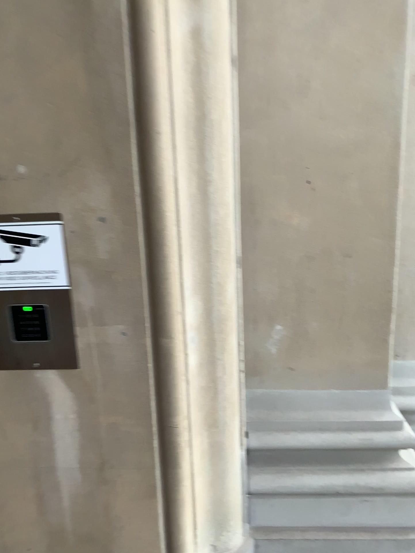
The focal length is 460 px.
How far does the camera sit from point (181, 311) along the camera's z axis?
1057 mm

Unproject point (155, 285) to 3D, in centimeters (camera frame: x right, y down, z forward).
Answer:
(-11, 2, 99)

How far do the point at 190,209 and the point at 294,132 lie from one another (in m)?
0.39

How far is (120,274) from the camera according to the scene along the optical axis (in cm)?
98

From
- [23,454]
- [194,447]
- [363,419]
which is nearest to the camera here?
[23,454]

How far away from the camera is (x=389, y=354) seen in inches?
59.8

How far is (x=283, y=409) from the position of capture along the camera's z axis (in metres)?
1.42

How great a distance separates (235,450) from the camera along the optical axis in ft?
4.22

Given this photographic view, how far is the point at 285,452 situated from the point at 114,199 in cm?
95

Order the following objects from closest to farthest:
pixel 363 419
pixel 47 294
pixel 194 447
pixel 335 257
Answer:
pixel 47 294 → pixel 194 447 → pixel 335 257 → pixel 363 419

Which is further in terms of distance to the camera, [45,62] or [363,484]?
[363,484]

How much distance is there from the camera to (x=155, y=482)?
1102 mm

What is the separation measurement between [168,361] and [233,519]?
0.60 meters

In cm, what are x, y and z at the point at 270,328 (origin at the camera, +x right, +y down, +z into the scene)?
(19, 16, 138)

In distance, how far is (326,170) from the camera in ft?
4.11

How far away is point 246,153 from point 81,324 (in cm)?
63

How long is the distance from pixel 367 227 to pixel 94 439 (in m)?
0.90

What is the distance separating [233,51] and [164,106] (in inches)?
14.1

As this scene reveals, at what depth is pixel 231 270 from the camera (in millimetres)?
1153

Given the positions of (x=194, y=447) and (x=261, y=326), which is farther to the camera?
(x=261, y=326)

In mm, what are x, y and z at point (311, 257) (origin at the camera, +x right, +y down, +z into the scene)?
(295, -54, 1312)

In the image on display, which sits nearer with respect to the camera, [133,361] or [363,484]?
[133,361]

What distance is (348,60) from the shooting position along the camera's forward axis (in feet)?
3.87
